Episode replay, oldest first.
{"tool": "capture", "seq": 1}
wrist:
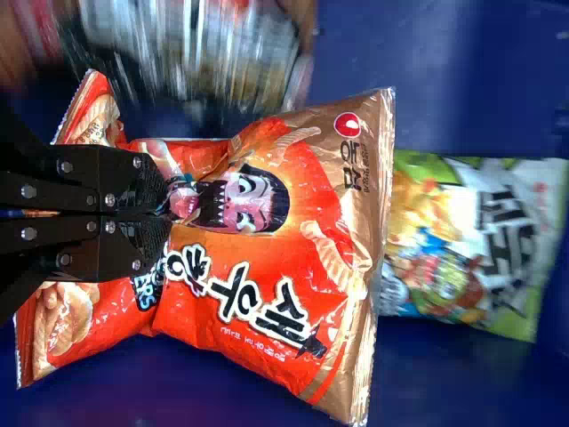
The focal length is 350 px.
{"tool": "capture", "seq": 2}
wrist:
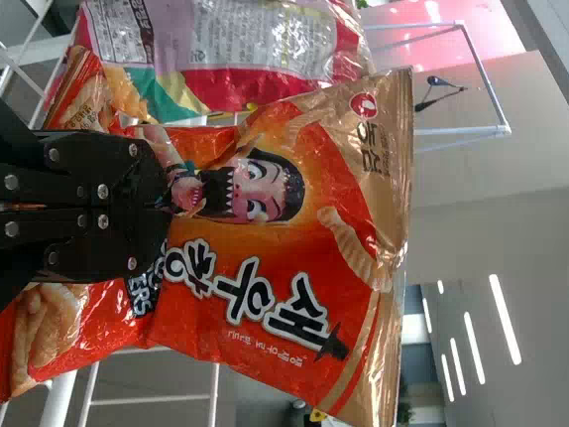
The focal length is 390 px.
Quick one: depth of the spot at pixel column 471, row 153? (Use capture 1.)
26.8 cm
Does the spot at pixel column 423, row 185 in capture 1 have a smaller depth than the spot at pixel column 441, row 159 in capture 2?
Yes
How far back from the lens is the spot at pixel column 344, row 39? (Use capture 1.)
26.1 cm
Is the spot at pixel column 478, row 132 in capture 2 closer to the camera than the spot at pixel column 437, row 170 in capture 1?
No
